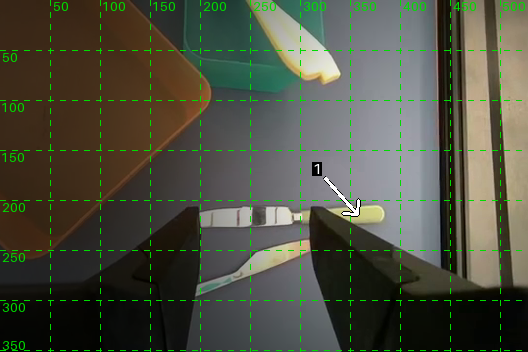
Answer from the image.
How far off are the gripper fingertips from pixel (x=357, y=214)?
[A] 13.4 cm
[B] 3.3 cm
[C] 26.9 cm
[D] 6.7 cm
C

